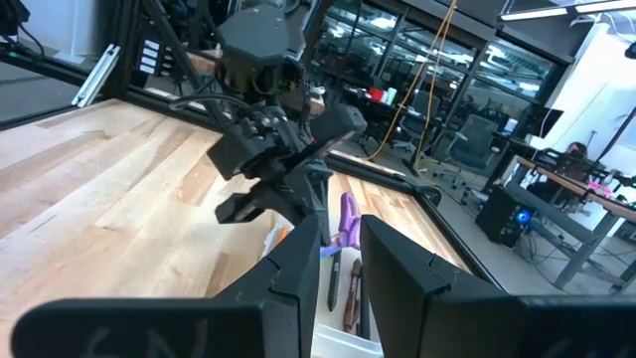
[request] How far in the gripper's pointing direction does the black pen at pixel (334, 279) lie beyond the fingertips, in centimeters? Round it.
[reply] 23 cm
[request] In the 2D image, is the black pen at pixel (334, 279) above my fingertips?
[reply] no
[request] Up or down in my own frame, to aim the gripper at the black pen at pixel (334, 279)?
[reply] down
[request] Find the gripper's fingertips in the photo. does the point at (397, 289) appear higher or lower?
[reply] lower
